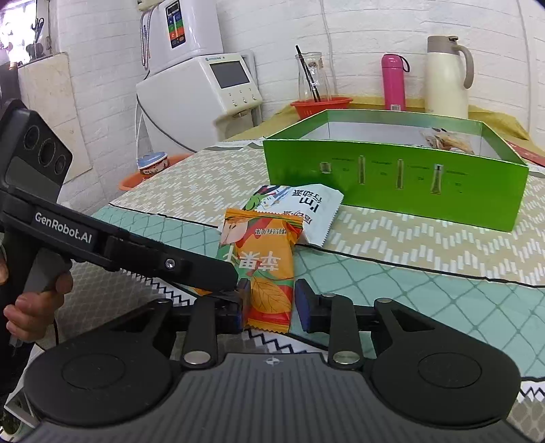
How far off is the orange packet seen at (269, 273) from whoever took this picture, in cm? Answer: Close to 16.8cm.
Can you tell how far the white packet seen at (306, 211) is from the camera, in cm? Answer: That's 21.5cm.
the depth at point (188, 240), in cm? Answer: Approximately 25.3cm.
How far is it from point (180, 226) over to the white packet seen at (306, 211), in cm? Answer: About 15.2cm.
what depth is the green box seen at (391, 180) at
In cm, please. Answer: It's about 21.8cm away.
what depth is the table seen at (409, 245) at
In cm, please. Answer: About 19.0cm.
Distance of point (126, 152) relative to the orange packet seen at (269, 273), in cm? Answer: approx 106.8cm
